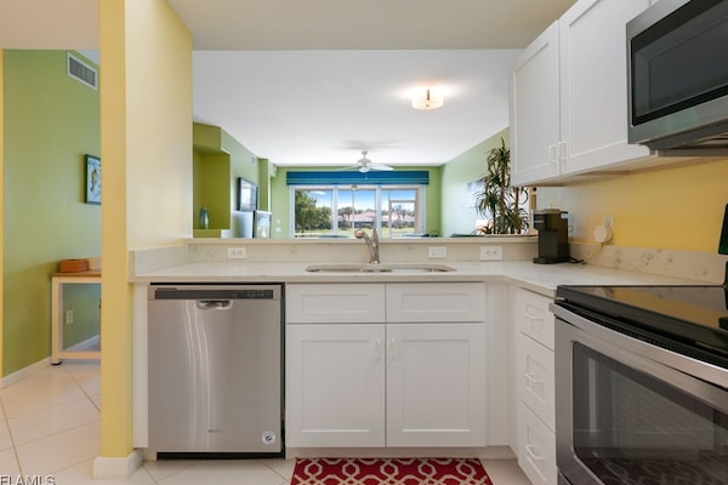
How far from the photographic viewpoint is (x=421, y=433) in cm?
176

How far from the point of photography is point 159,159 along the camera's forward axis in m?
2.00

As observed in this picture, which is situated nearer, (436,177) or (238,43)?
(238,43)

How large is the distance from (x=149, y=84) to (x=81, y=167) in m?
2.13

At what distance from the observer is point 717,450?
76 cm

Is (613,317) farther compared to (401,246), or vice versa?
(401,246)

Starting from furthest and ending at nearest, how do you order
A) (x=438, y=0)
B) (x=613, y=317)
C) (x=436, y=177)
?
1. (x=436, y=177)
2. (x=438, y=0)
3. (x=613, y=317)

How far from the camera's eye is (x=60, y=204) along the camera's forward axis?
3.19 meters

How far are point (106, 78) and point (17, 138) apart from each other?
1.78 meters

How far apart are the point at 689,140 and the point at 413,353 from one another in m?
1.23

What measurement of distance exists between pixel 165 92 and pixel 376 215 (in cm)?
751

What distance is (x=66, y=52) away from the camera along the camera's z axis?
3.23 m

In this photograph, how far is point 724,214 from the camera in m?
1.31

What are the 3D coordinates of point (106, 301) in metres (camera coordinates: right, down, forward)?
(-1.13, 0.26, 1.71)

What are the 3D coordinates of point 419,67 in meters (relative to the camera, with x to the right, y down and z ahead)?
(0.50, -1.58, 3.51)

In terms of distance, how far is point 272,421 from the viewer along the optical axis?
174 cm

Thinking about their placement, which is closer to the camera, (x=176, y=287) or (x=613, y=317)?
(x=613, y=317)

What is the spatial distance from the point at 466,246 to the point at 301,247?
3.23ft

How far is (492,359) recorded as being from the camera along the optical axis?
1770 mm

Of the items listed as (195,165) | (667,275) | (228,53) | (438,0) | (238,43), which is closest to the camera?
(667,275)

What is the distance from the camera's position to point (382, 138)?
20.9ft

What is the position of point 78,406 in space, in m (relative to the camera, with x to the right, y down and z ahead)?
(-1.75, 1.01, 2.39)

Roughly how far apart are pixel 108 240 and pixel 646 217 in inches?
91.5
